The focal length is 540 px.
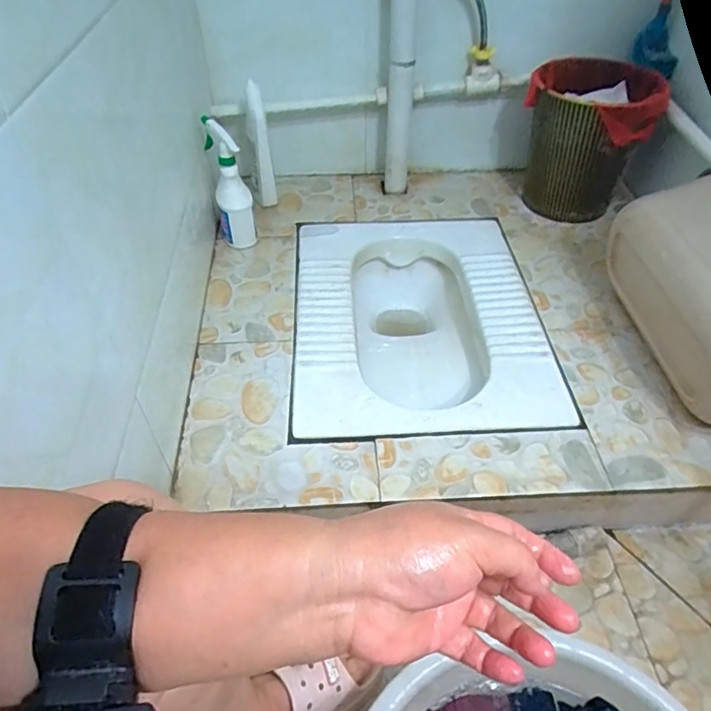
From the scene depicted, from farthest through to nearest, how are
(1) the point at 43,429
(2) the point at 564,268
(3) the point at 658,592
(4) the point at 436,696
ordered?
(2) the point at 564,268
(3) the point at 658,592
(4) the point at 436,696
(1) the point at 43,429

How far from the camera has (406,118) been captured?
3.648 ft

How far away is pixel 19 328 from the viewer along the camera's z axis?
0.367 m

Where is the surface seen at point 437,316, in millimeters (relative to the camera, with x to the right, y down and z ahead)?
(173, -82, 1138)

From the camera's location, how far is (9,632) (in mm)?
206

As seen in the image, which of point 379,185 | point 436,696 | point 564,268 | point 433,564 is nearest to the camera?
point 433,564

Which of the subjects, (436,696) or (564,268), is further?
(564,268)

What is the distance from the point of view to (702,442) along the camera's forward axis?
0.744 m

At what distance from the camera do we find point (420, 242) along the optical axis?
1098 mm

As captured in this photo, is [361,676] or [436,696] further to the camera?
[361,676]

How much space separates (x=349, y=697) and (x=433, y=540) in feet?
1.555

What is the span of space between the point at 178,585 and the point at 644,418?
74.1cm

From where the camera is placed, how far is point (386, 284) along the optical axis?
116.2cm

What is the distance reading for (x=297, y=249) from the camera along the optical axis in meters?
1.058

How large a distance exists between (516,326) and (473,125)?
52.8 centimetres

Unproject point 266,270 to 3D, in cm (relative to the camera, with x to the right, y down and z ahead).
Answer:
(-16.6, -15.9, 100.9)

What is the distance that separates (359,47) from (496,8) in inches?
11.64

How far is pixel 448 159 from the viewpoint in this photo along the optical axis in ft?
4.095

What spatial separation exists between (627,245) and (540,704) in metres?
0.660

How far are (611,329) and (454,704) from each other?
0.628 metres

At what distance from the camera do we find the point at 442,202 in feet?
3.865

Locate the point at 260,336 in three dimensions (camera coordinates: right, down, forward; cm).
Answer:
(-15.5, -3.1, 87.8)

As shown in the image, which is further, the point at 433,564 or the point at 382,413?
the point at 382,413
